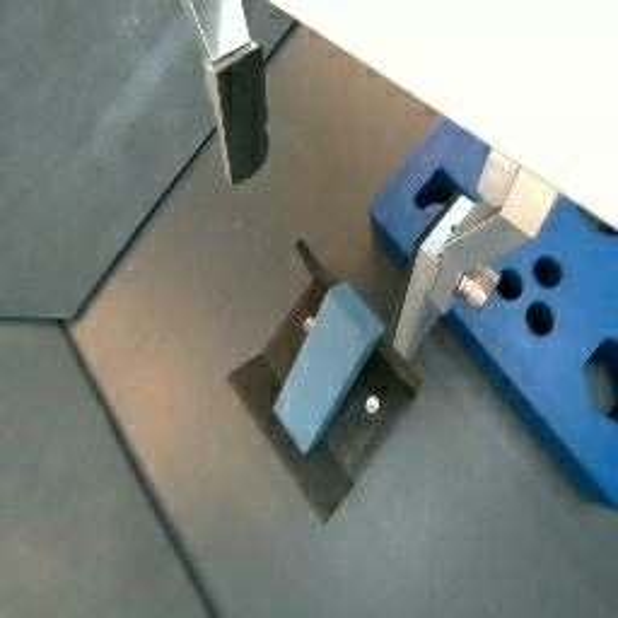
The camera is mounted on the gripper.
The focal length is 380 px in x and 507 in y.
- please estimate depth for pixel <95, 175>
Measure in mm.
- 385 mm
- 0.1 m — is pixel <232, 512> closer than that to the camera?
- no
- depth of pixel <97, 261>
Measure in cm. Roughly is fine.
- 41 cm
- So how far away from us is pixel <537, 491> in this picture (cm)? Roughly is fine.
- 29 cm
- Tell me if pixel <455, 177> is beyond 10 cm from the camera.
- yes
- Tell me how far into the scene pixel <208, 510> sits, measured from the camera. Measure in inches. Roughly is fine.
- 13 in
